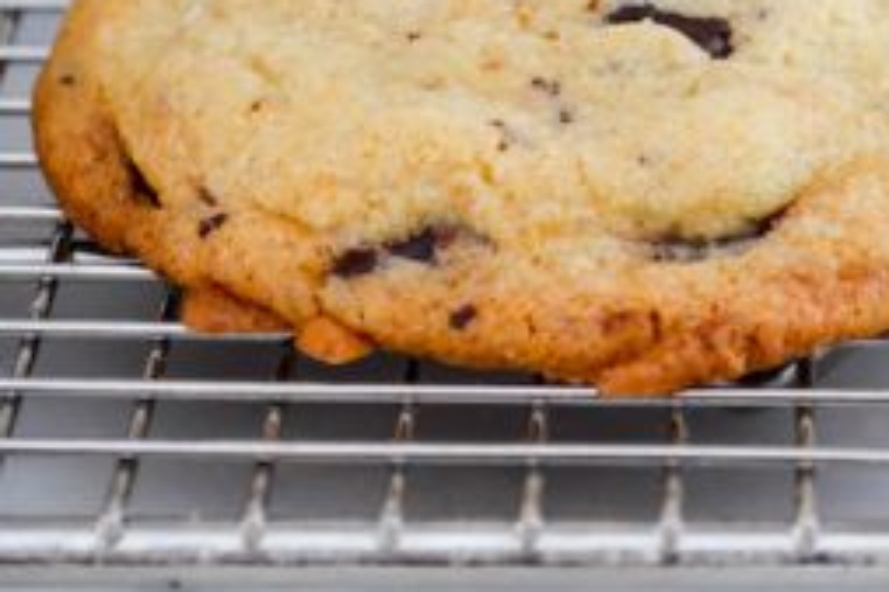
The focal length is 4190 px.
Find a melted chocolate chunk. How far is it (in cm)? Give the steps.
Pixel: (680, 22)
Endpoints: (610, 12), (729, 40)
Size in the image = sqrt((729 - 610)^2 + (40 - 12)^2) = 122 px
Real size ≈ 1.0 cm
Distance = focal length * real size / size in the image = 4190 * 1.0 / 122 = 34.3 cm
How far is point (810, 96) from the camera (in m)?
0.344
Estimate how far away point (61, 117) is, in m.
0.355
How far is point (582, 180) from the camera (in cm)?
33.6
